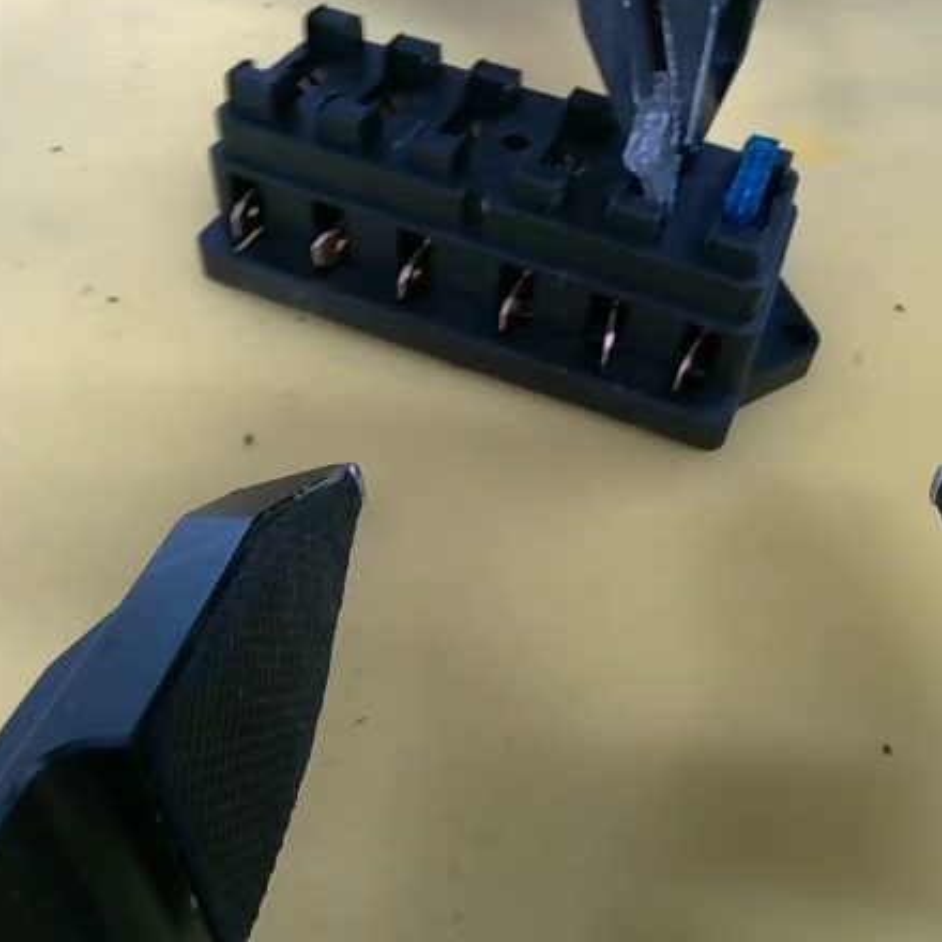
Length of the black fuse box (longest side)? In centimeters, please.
roughly 10.3 cm
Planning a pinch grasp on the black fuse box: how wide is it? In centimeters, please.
roughly 4.7 cm
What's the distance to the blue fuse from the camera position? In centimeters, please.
roughly 12.0 cm
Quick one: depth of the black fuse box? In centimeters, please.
roughly 13.1 cm
